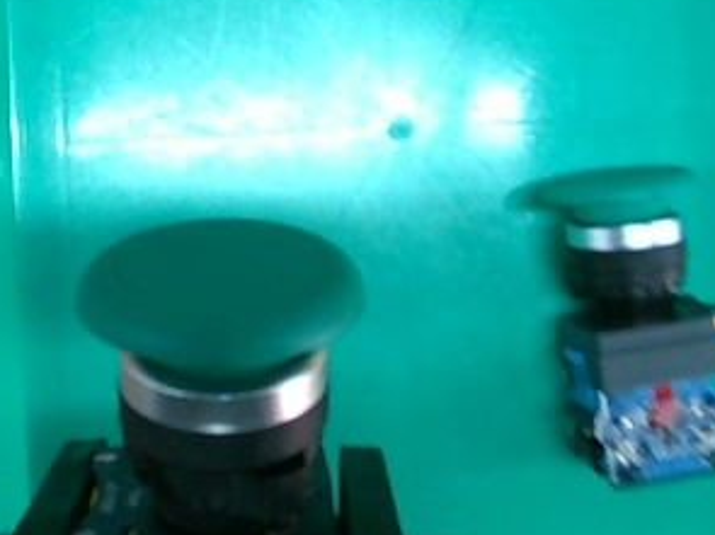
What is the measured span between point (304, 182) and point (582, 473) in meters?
0.114

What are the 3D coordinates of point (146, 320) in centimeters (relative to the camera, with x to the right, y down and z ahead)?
(-2.9, 0.7, 12.6)

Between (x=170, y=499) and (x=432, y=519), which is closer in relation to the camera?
(x=170, y=499)

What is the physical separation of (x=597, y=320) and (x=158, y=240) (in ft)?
0.472

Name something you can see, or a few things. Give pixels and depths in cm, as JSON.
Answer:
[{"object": "green-capped button", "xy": [221, 301], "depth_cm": 13.1}]

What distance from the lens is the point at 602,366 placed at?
24.7cm

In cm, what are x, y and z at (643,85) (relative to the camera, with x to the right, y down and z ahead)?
(8.1, -5.2, 26.9)

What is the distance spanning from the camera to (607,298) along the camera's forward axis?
9.93 inches

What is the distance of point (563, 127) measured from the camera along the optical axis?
267mm

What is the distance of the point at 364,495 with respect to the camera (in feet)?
0.473

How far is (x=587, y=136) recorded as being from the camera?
268 millimetres

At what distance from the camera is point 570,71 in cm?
26.6

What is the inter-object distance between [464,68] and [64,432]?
5.87 inches

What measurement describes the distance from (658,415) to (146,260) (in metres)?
0.158

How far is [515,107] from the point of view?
0.870ft

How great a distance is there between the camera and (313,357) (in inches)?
5.21

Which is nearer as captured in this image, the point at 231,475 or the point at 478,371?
the point at 231,475
